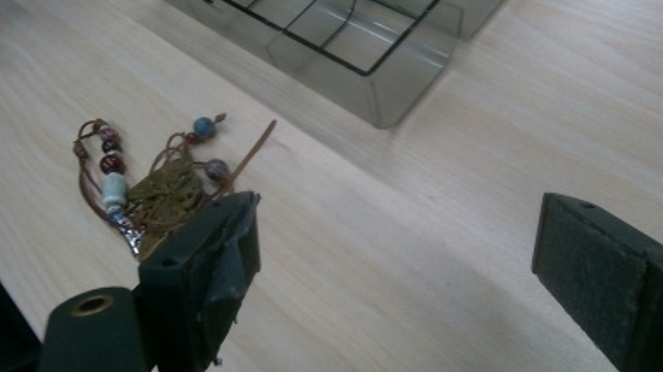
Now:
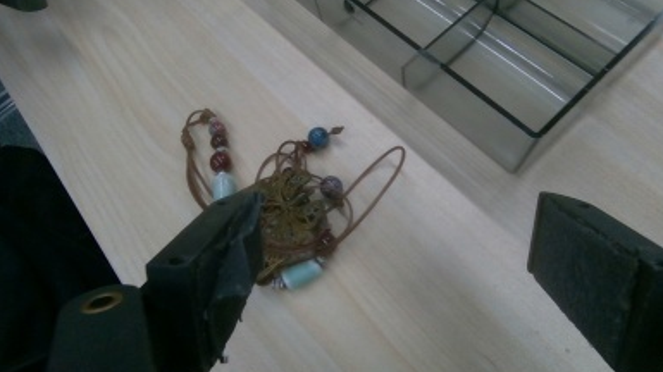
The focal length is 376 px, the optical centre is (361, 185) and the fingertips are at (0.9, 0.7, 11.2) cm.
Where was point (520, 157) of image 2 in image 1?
[372, 105]
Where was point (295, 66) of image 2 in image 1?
[185, 70]
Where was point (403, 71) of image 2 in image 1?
[268, 50]
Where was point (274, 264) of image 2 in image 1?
[156, 243]
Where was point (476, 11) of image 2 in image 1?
out of view
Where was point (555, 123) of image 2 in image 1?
[384, 60]
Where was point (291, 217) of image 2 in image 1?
[172, 199]
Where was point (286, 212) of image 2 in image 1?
[169, 196]
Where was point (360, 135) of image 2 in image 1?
[246, 120]
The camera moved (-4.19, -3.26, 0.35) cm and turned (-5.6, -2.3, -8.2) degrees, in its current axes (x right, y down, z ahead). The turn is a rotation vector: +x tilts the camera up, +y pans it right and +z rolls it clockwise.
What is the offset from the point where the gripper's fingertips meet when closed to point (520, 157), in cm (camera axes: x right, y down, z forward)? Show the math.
Same point in image 1: (372, 105)
Lens distortion: small
Without the rotation = (372, 105) rotated by (5.6, 2.3, 8.2) degrees = (402, 69)
Shift in x = 402 - 520 = -118 px
Pixels from centre = 402 - 361 = 41 px
Depth = (focal length * move right - pixels from centre * move ahead) / shift = (376 * (-4.19) - 41 * 0.35) / (-118) = (-1575.44 - 14.35) / (-118) = -1589.79 / (-118) = 13.5 cm
Right of the camera = (x - centre x) * depth / focal length = (520 - 361) * 13.5 / 376 = 5.7 cm
Down from the camera = (y - centre y) * depth / focal length = (157 - 185) * 13.5 / 376 = -1.0 cm
Offset = (right, down, depth) - fingertips = (5.7, -1.0, 13.5) - (0.9, 0.7, 11.2) = (4.8, -1.7, 2.3) cm
Between the fingers? no
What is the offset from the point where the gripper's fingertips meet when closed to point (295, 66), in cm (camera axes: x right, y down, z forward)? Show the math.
Same point in image 1: (185, 70)
Lens distortion: small
Without the rotation = (185, 70) rotated by (5.6, 2.3, 8.2) degrees = (218, 7)
Shift in x = 218 - 295 = -77 px
Pixels from centre = 218 - 361 = -143 px
Depth = (focal length * move right - pixels from centre * move ahead) / shift = (376 * (-4.19) - (-143) * 0.35) / (-77) = (-1575.44 - (-50.05)) / (-77) = -1525.39 / (-77) = 19.8 cm
Right of the camera = (x - centre x) * depth / focal length = (295 - 361) * 19.8 / 376 = -3.5 cm
Down from the camera = (y - centre y) * depth / focal length = (66 - 185) * 19.8 / 376 = -6.3 cm
Offset = (right, down, depth) - fingertips = (-3.5, -6.3, 19.8) - (0.9, 0.7, 11.2) = (-4.4, -7.0, 8.6) cm
Between the fingers? no
